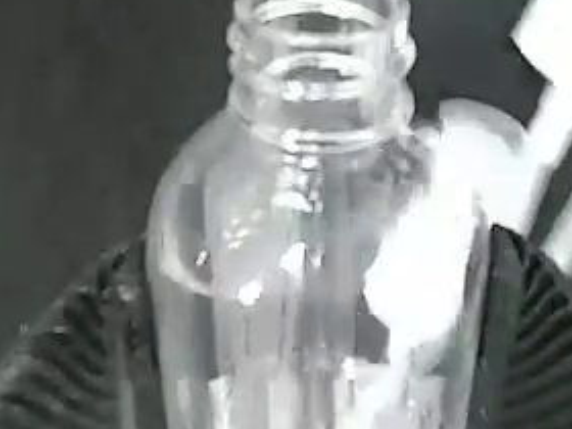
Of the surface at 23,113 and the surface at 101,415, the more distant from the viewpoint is the surface at 23,113.
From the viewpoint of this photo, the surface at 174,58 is 17.7 cm away.
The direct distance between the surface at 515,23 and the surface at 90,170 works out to 9.0 cm.
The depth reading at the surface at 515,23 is 16.7 cm.
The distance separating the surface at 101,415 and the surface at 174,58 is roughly 8.8 cm.
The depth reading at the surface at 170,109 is 18.4 cm.
